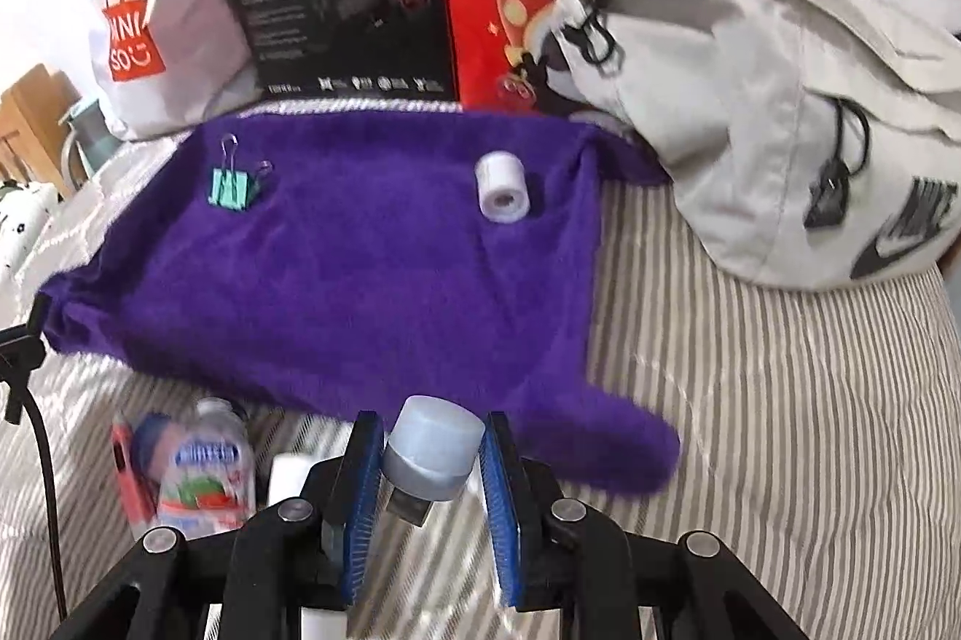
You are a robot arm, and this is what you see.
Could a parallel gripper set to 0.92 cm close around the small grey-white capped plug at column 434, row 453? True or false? false
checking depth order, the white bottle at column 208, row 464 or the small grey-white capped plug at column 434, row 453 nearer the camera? small grey-white capped plug
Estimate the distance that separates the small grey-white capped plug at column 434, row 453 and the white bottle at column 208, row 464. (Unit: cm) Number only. 11
